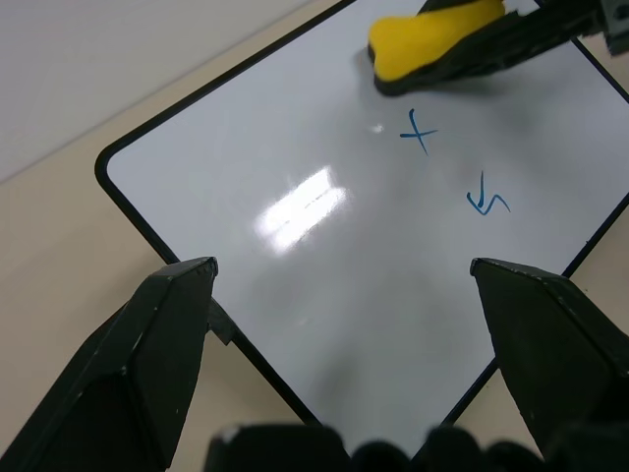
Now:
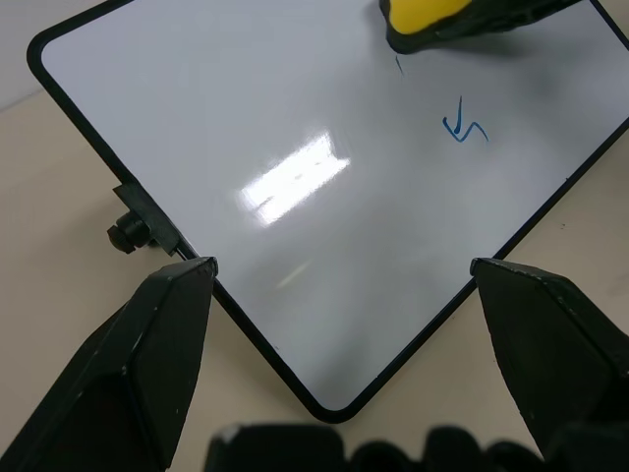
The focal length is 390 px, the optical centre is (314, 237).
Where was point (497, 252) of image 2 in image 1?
hidden
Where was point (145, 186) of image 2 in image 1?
hidden
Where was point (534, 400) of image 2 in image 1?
on the gripper
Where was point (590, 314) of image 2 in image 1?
on the gripper
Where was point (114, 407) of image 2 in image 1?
on the gripper
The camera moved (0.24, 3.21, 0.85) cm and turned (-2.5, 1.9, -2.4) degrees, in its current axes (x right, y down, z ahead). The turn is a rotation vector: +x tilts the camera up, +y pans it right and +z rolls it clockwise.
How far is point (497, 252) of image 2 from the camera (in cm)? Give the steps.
Match in image 1: hidden, so can't triangulate
Estimated depth ≈ 17.6 cm
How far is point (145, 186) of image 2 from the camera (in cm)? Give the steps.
Match in image 1: hidden, so can't triangulate
Estimated depth ≈ 13.7 cm
